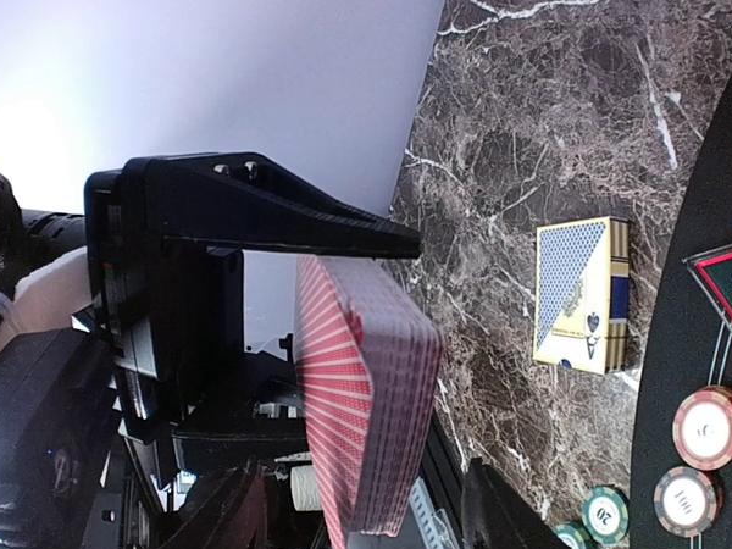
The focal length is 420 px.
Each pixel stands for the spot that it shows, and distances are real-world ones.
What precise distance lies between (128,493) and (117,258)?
5928 millimetres

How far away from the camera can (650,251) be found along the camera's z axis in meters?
0.20

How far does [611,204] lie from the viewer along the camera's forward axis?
22.6cm

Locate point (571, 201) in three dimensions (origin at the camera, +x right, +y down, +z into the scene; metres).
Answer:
(0.141, -0.050, 0.260)

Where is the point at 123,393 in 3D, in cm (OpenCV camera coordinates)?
(-8.7, 4.3, 12.8)

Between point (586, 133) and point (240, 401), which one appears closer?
point (240, 401)

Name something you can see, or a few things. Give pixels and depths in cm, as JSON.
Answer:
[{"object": "blue-and-gold card box", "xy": [581, 292], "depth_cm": 22.7}]

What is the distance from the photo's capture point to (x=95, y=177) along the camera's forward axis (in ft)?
0.35

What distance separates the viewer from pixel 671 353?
0.18 metres

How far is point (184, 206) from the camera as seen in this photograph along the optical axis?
0.10 m

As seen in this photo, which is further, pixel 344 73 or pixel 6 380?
pixel 344 73

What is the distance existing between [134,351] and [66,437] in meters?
0.05

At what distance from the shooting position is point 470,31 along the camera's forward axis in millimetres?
379

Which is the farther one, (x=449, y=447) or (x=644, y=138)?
(x=449, y=447)

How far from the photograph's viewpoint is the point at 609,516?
0.648 ft

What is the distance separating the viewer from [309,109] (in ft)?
1.69

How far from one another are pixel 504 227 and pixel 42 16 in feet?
1.97

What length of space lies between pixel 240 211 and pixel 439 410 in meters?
0.37
